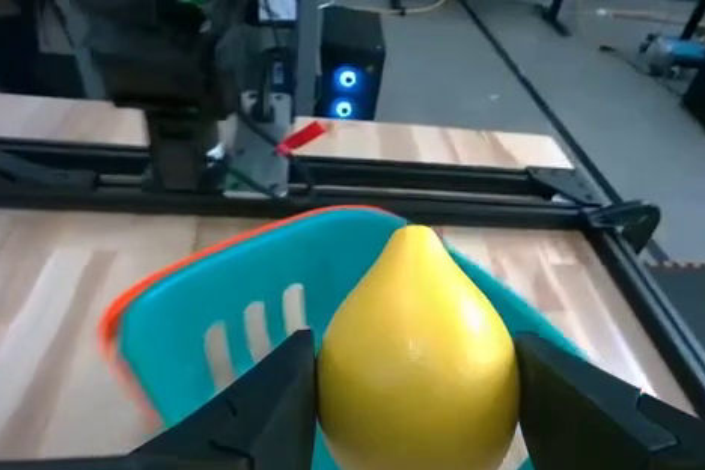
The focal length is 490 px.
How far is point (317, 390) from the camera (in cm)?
9.5
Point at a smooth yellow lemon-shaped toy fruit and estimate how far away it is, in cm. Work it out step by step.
Pixel: (418, 359)
Opposite edges: (340, 306), (497, 462)
Apparent size = sqrt((497 - 340)^2 + (462 - 306)^2) = 221 px
Physical size ≈ 4.3 cm
Depth = focal length * physical size / apparent size = 490 * 4.3 / 221 = 9.5 cm
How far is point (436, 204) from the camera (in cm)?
44.5
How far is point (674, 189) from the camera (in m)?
2.42
